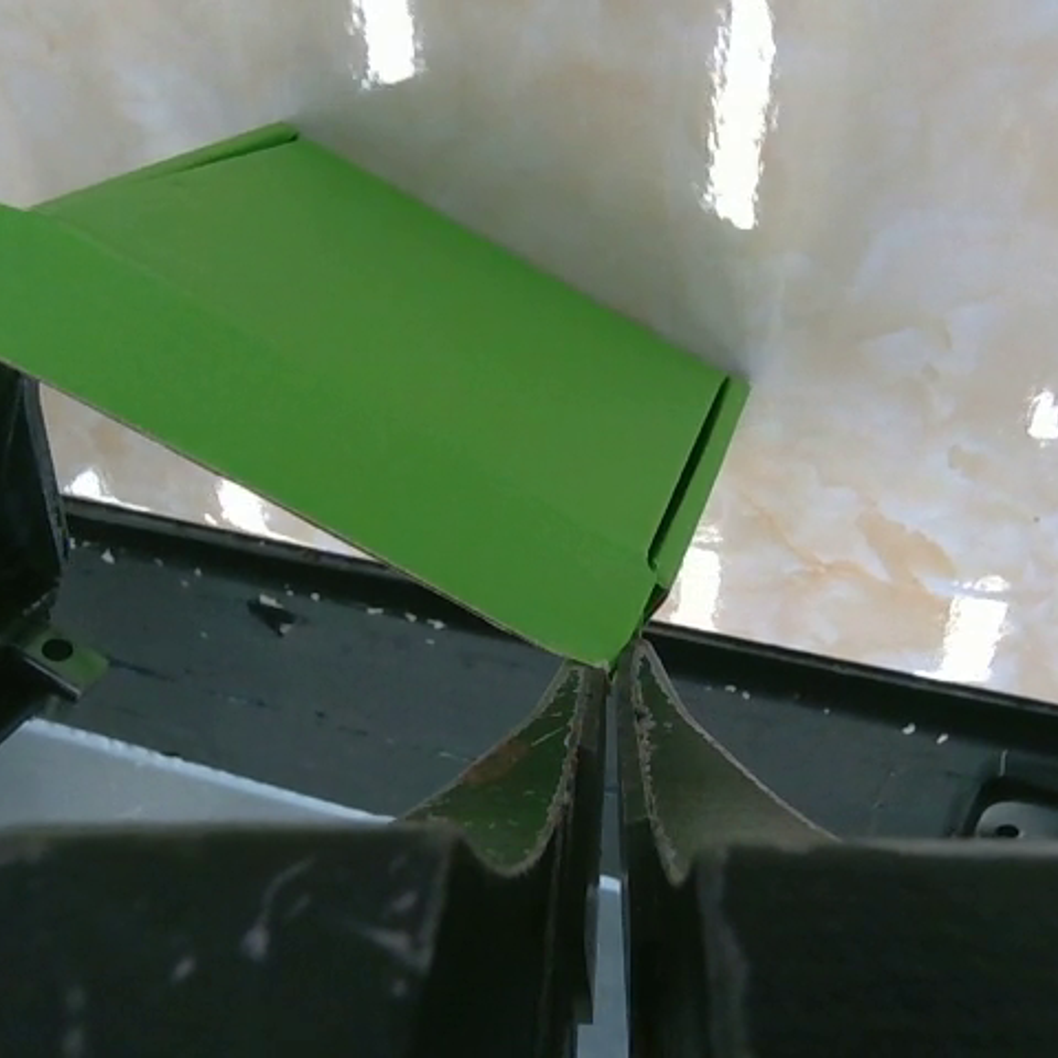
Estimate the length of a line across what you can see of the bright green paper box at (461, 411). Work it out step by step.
Physical span ≈ 12.2 cm
Endpoints: (61, 200), (690, 532)
Span in pixels = √((690 - 61)² + (532 - 200)²) = 711 px
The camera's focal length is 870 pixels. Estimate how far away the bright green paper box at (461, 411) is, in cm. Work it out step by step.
Distance from the camera = focal length × physical span / span in pixels = 870 × 12.2 / 711 = 14.9 cm
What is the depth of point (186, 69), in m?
0.203
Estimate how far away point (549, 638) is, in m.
0.147
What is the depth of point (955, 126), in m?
0.169
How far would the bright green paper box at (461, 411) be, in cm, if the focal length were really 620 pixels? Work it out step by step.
Distance from the camera = focal length × physical span / span in pixels = 620 × 12.2 / 711 = 10.6 cm
